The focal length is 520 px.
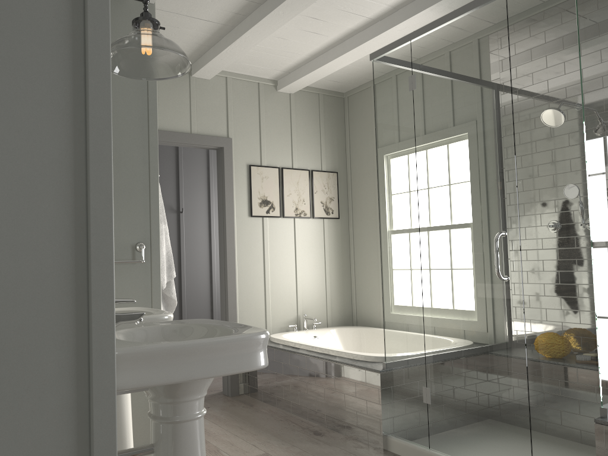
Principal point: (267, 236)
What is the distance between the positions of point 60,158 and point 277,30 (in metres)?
3.00

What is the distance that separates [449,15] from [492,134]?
694 mm

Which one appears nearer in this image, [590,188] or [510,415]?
[590,188]

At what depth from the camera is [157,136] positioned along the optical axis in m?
3.12

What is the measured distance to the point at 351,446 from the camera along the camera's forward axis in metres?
3.12

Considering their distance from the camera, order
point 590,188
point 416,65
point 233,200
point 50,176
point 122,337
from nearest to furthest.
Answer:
point 50,176, point 122,337, point 590,188, point 416,65, point 233,200

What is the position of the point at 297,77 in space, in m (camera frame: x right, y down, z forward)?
(0.27, -1.38, 4.55)

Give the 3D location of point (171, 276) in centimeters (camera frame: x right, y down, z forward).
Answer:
(-59, 25, 324)

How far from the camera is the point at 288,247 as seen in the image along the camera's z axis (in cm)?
480

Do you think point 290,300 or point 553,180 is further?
point 290,300

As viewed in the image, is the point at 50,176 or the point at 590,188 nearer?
the point at 50,176

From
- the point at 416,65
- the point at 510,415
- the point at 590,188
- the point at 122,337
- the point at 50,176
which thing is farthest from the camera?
the point at 416,65

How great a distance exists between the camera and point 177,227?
5645 millimetres

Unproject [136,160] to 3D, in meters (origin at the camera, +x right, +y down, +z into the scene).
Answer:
(-0.76, -0.44, 3.05)

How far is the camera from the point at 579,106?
2.14 metres

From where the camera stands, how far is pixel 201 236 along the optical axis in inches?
228

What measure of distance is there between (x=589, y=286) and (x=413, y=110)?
1.29 metres

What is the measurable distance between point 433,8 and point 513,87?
1202 millimetres

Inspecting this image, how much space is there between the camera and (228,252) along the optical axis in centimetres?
445

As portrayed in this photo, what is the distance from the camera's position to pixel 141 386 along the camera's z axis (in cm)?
137

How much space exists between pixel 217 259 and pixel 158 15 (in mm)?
2936

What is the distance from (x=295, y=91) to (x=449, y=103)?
236cm

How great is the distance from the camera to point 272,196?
4724 mm
